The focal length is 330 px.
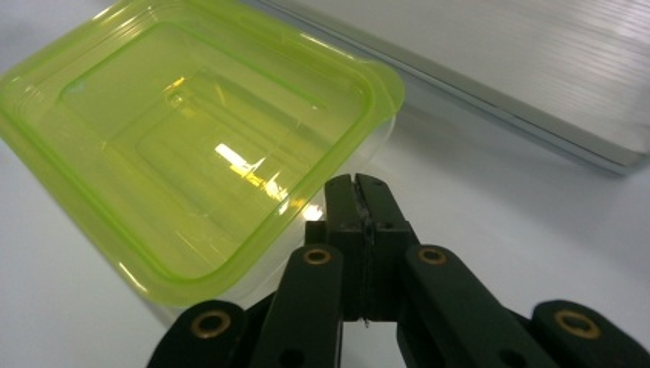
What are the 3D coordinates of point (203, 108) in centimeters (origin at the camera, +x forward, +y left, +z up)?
(19.5, 7.1, 4.4)

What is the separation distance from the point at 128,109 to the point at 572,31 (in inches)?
9.98

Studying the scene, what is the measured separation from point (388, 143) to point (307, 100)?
0.053m

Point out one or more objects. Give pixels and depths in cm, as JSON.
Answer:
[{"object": "green lid", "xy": [184, 131], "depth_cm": 18.8}]

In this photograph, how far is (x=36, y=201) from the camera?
177 mm

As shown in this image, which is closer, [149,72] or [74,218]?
[74,218]

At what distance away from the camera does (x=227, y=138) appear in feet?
0.599

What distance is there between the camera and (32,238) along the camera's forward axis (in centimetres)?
16.7

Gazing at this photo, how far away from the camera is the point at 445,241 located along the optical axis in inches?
5.71

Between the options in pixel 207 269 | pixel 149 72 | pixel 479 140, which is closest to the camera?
pixel 207 269

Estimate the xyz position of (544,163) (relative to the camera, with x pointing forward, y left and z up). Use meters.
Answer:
(0.157, -0.105, 0.010)

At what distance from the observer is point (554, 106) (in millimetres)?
153

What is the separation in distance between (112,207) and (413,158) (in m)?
0.154

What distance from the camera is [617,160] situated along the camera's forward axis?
145mm

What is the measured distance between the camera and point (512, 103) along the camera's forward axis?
0.524ft

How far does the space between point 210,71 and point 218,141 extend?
56mm

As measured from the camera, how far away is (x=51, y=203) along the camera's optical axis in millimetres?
176

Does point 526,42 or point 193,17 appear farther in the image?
point 193,17
